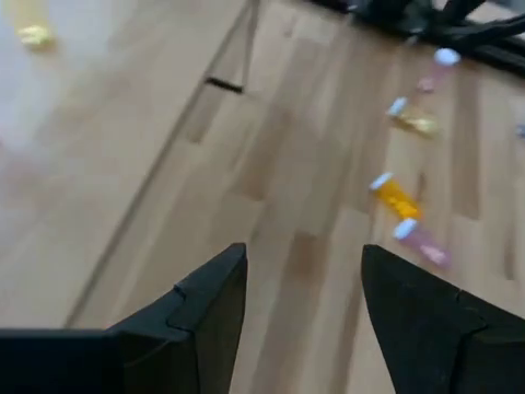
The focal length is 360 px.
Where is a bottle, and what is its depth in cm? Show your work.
Pixel: (384, 186)
Endpoints: (378, 177), (410, 217)
Apparent size = √((410 − 378)² + (217 − 177)²) = 51 px
True size ≈ 6.0 cm
Depth = focal length × true size ÷ apparent size = 360 × 6.0 ÷ 51 = 42.4 cm
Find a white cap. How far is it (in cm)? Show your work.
Pixel: (404, 229)
Endpoints: (395, 238), (414, 219)
Apparent size = √((414 − 395)² + (238 − 219)²) = 27 px
True size ≈ 2.9 cm
Depth = focal length × true size ÷ apparent size = 360 × 2.9 ÷ 27 = 38.7 cm
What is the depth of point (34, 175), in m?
0.214
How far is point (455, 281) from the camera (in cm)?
39.5
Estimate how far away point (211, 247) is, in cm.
36.4
